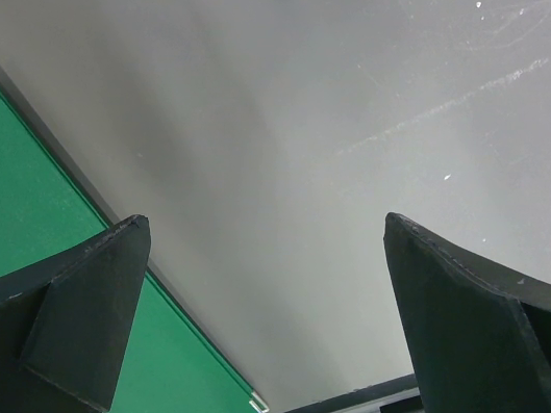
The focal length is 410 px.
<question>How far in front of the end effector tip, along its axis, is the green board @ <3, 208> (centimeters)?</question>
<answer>5.4</answer>
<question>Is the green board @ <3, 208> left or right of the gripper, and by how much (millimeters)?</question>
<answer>left: 155</answer>
